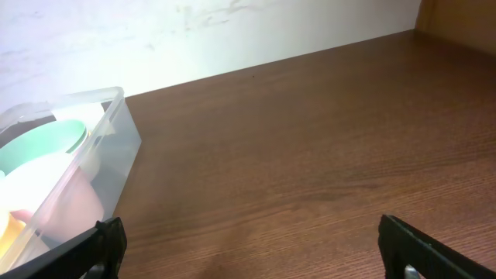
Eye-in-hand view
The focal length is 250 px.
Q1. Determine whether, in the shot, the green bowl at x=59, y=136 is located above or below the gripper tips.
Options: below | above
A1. above

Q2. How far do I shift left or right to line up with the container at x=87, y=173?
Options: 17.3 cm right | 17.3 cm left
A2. 17.3 cm left

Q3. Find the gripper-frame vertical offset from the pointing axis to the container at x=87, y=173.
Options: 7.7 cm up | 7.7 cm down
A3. 7.7 cm down

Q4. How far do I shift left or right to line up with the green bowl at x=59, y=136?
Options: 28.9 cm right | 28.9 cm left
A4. 28.9 cm left

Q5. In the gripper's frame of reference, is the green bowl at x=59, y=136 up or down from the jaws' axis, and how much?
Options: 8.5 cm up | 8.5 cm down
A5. 8.5 cm down

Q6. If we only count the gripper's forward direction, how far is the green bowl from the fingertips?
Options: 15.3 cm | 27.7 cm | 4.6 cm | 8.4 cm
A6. 27.7 cm

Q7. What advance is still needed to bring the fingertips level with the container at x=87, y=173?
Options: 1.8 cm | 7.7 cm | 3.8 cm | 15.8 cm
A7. 15.8 cm

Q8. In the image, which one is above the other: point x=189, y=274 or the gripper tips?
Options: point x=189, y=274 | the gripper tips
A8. the gripper tips

